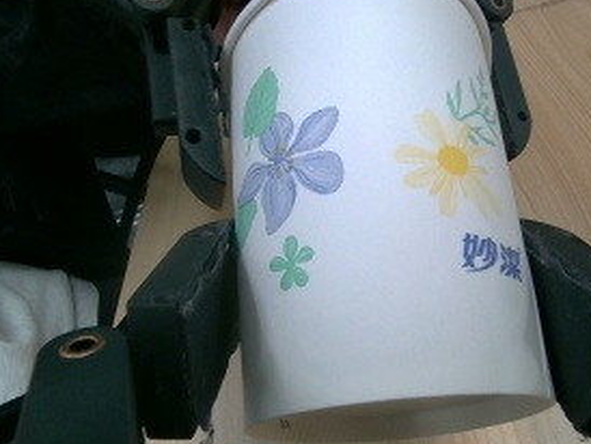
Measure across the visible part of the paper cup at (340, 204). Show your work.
Actual size ≈ 5.0 cm
Edges: (238, 212), (511, 193)
Apparent size = √((511 − 238)² + (212 − 193)²) = 274 px
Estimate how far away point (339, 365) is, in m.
0.07
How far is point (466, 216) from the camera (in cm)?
7.6
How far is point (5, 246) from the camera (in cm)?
33.8
